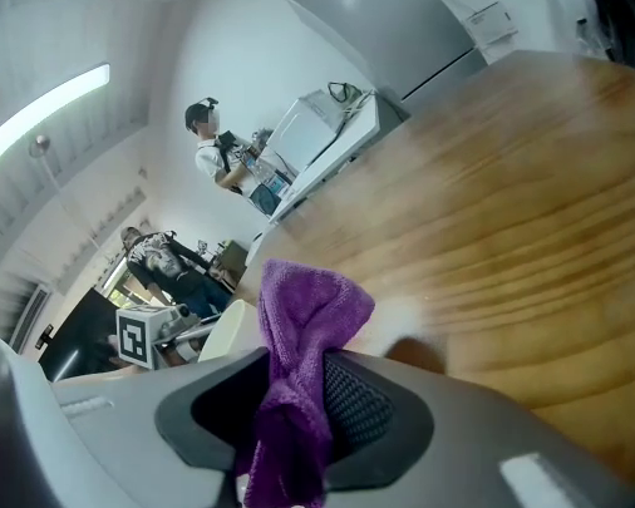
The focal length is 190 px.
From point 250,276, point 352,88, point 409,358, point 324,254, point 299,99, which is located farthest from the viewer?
point 352,88

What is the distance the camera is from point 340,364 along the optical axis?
82mm

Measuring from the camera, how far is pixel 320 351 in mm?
98

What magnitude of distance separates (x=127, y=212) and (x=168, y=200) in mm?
1101

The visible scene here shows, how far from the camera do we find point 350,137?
640mm

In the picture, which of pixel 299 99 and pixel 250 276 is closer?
pixel 250 276

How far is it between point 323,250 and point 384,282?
157 mm

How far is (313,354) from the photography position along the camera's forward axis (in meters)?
0.097

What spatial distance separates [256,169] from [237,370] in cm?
80.7

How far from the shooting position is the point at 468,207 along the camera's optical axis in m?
0.151

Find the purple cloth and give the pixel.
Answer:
(295, 356)

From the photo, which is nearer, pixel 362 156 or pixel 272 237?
pixel 362 156

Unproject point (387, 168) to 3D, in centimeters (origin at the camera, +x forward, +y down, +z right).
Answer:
(32.4, -15.5, 12.8)

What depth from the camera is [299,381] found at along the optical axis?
3.57 inches

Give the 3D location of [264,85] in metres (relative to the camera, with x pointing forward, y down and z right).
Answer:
(1.364, -1.540, -0.449)

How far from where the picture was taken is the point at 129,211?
287.1 cm

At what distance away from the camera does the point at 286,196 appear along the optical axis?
0.774 metres

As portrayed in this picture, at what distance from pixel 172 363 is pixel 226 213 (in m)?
3.024
